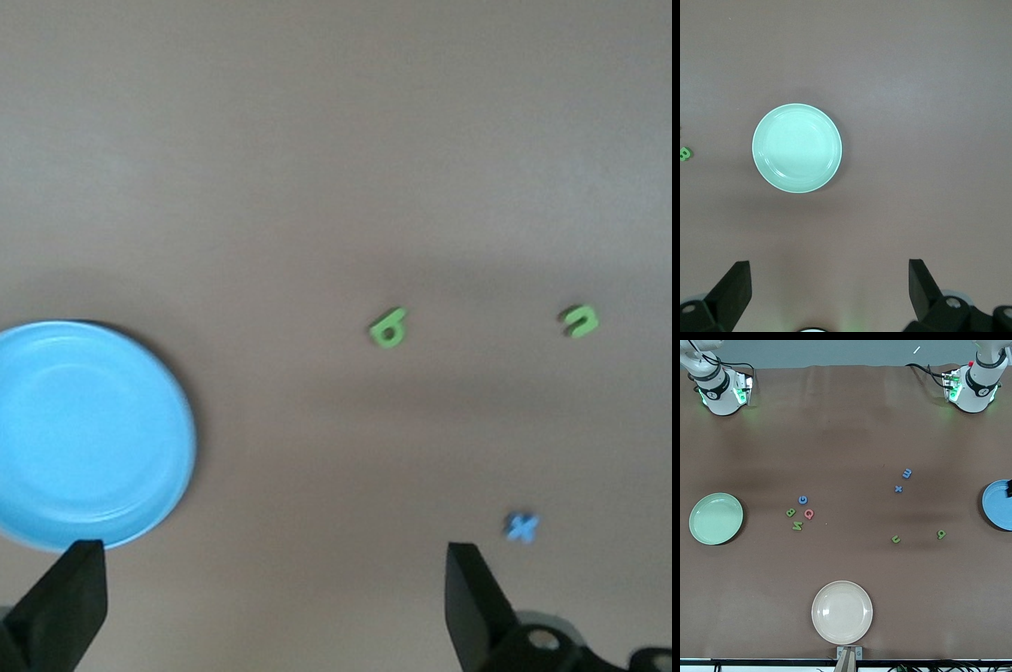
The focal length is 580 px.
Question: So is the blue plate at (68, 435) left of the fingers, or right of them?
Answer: left

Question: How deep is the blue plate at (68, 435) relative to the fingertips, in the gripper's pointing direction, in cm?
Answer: ~32.0 cm

